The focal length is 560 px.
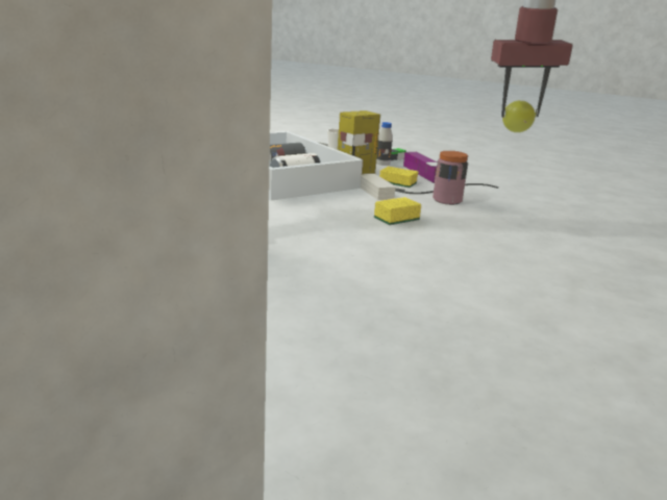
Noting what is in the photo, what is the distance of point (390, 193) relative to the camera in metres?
1.372

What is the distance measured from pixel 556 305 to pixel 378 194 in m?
0.568

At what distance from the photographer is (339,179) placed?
140.3 centimetres

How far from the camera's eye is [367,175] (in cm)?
145.1

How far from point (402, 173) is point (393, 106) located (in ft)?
4.817

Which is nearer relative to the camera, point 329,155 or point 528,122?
point 528,122

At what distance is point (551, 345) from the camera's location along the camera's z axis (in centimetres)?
78.7

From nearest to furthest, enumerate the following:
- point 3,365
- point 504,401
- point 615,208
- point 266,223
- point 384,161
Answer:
point 3,365 → point 266,223 → point 504,401 → point 615,208 → point 384,161

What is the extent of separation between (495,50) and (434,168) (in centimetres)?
53.2

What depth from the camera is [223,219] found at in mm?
333

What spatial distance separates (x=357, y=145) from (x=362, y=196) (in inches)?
7.50

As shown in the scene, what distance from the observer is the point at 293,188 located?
1.335m

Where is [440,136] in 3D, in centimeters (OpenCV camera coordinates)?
(41.3, -43.7, 217.3)

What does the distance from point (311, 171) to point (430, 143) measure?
837 millimetres

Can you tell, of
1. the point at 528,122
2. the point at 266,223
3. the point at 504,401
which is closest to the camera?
the point at 266,223

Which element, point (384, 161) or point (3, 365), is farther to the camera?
point (384, 161)

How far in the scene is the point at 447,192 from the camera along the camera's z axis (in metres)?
1.349

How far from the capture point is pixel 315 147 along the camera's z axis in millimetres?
1579

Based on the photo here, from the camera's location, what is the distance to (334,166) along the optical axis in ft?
4.526

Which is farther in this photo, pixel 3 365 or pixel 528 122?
pixel 528 122

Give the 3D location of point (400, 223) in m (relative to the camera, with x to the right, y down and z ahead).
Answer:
(0.146, -0.058, 1.219)

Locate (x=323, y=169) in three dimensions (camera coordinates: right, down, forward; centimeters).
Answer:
(-2.4, -19.6, 136.5)

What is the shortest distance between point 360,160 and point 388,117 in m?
1.192
